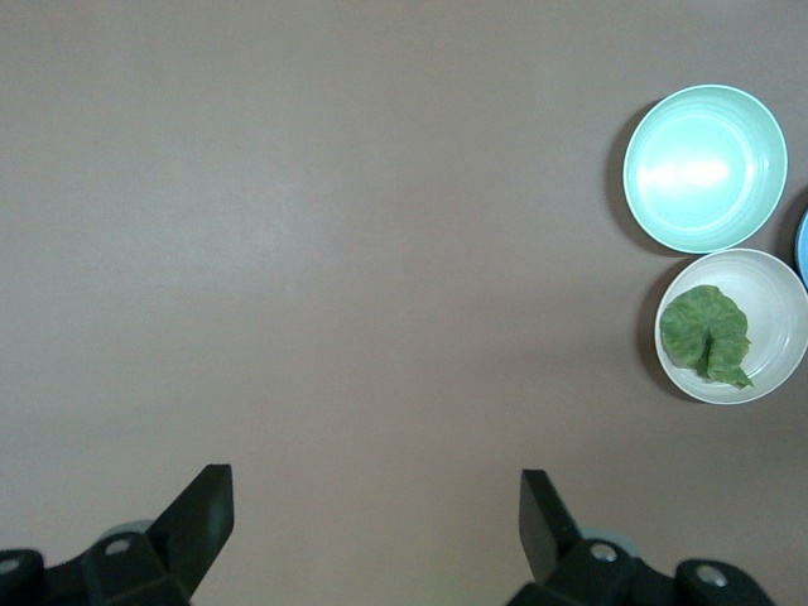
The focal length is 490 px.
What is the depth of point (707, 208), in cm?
60.6
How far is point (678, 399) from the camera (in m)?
0.643
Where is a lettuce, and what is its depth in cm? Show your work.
Position in the image: (705, 332)
Endpoints: (700, 285), (708, 381)
Apparent size = sqrt((708 - 700)^2 + (381 - 285)^2) = 96 px
Actual size: about 12.2 cm
Distance from the camera = focal length * actual size / apparent size = 490 * 12.2 / 96 = 62.3 cm
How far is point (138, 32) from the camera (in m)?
0.584
